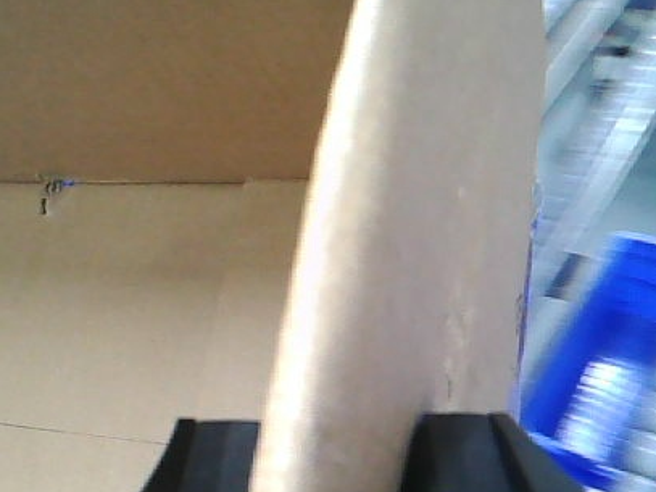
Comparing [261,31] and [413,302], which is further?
[261,31]

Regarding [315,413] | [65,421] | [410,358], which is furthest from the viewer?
[65,421]

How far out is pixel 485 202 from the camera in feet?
0.545

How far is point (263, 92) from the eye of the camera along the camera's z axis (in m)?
0.308

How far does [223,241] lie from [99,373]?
8.2 centimetres

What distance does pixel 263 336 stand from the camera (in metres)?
0.349

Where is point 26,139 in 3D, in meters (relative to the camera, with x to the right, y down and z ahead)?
(-0.138, -0.049, 0.368)

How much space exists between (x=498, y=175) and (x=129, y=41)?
16.4 centimetres

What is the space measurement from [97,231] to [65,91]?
0.286ft

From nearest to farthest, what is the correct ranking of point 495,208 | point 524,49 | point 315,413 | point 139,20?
point 315,413
point 495,208
point 524,49
point 139,20

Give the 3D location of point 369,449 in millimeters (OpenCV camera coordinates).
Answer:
(5, 22, 86)

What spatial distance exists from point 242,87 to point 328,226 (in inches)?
9.15

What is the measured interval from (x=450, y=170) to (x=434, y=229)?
0.047ft

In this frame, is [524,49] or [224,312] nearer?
[524,49]

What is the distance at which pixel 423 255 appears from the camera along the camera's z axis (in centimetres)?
11.0

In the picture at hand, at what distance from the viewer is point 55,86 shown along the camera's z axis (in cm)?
32.6

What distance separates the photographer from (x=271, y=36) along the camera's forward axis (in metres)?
0.272

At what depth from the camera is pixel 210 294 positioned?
363 millimetres

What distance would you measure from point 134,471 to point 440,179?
26.1cm

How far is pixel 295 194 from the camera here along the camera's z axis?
37.2 centimetres

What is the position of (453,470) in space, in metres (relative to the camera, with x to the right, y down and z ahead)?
(0.015, 0.026, 0.093)

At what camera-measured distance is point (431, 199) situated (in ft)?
0.371
